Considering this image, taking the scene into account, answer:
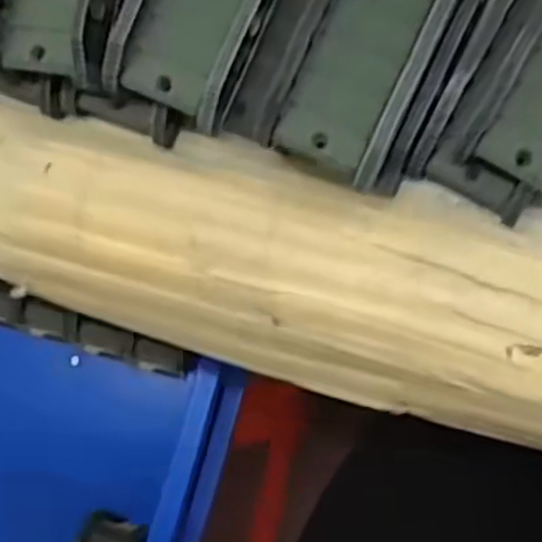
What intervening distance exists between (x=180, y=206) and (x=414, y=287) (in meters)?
0.092

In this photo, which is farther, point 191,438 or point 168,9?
point 191,438

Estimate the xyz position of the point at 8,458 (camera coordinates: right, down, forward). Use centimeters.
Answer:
(-24.0, 17.3, 65.8)

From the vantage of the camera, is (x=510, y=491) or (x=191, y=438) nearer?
(x=191, y=438)

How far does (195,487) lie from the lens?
0.487 m

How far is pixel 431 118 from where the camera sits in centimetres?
25.5

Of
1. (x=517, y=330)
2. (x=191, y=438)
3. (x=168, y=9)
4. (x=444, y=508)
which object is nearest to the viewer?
(x=517, y=330)

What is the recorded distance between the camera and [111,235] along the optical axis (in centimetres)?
28.2

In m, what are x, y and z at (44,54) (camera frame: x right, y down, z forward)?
(-0.080, -0.075, 0.280)

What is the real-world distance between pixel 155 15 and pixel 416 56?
94 millimetres

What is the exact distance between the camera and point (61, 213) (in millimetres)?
286

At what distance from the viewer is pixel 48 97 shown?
0.963 feet

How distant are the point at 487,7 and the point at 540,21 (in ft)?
0.088

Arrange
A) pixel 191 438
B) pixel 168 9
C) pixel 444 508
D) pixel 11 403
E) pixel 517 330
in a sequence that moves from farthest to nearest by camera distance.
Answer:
pixel 11 403 > pixel 444 508 > pixel 191 438 > pixel 168 9 > pixel 517 330

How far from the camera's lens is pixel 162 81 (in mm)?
271

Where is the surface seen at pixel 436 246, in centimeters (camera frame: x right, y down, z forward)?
(6.0, -0.8, 25.8)

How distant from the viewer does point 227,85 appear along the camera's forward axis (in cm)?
26.7

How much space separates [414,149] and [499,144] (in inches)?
1.16

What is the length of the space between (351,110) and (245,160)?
0.048 meters

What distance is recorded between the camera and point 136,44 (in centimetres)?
27.3

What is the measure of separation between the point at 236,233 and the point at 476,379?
10.2 centimetres

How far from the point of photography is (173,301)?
0.919 feet

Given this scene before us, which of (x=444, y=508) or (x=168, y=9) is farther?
(x=444, y=508)
